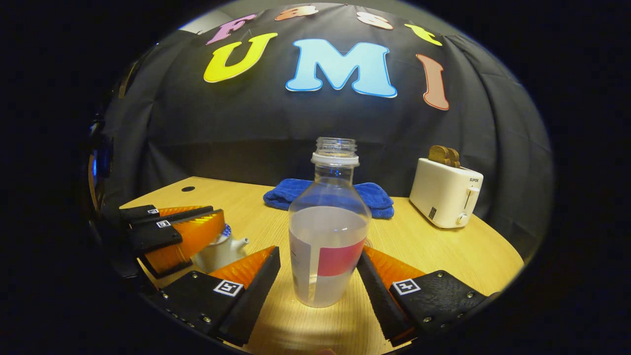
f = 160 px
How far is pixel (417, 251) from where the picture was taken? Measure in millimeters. 213
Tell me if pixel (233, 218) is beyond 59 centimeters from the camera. No
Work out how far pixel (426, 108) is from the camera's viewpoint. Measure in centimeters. 38.7
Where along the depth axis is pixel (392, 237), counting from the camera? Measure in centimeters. 26.5
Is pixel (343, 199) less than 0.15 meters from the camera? Yes
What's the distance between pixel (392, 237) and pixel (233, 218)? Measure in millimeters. 337
